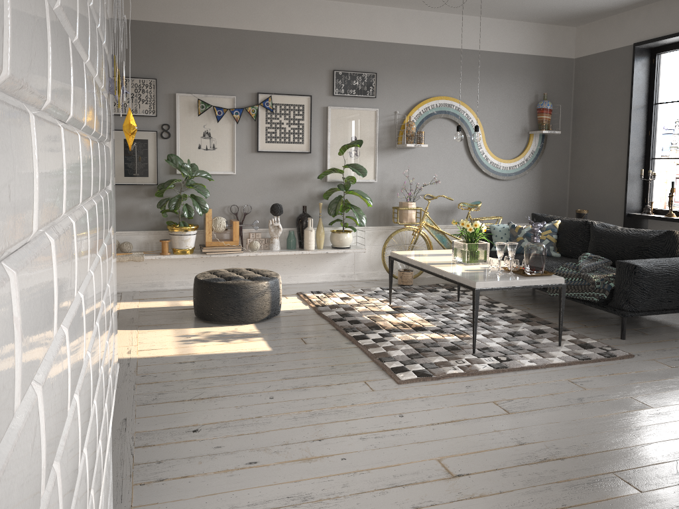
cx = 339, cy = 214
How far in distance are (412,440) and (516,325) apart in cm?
223

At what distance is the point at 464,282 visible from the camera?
4.03 metres

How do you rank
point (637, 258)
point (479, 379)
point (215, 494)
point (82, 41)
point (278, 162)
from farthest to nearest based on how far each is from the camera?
point (278, 162) → point (637, 258) → point (479, 379) → point (215, 494) → point (82, 41)

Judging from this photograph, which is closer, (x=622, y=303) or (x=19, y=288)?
(x=19, y=288)

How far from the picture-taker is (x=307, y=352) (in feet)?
13.0

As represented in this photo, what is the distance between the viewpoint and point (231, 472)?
7.92 feet

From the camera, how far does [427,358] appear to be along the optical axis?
3.80 metres

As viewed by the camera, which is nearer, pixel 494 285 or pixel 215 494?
pixel 215 494

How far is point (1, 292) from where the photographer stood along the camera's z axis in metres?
0.38

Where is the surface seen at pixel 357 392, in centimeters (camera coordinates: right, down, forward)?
(10, 100, 330)

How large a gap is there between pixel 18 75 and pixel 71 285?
358 mm

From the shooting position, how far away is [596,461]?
8.38 ft

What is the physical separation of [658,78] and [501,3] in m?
1.89

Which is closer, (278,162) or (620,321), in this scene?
(620,321)

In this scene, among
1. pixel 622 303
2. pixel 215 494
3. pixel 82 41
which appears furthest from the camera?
pixel 622 303

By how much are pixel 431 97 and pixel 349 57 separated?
106 cm

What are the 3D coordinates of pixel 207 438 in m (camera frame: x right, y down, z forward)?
(-0.61, 1.04, 2.71)

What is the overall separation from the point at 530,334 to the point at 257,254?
272cm

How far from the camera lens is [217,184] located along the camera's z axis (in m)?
5.97

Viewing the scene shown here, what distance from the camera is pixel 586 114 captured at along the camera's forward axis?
7.02m

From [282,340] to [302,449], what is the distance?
5.36 feet

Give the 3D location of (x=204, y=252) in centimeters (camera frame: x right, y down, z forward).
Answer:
(-131, 37, 568)

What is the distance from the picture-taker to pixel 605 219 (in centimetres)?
675
